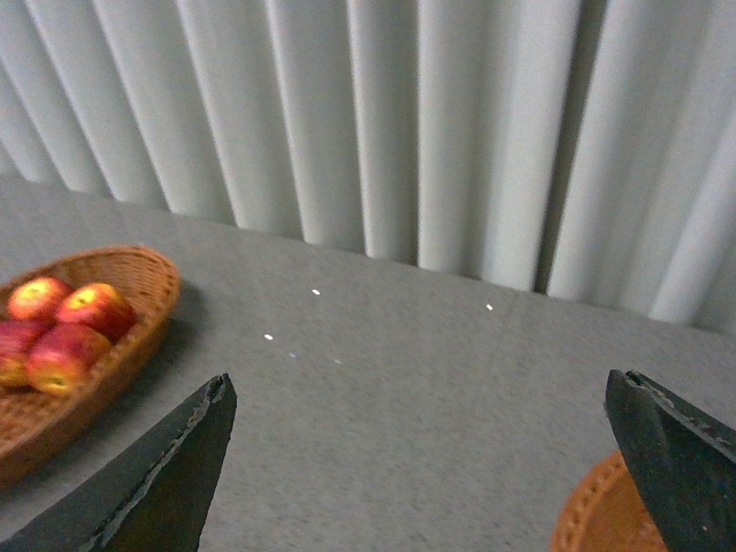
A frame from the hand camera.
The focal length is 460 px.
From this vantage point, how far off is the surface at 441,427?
Close to 42.6 centimeters.

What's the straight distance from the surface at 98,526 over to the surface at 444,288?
I get 55.2 centimeters.

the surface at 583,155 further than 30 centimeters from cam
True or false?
true

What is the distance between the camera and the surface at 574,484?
The depth is 37.2 centimeters.

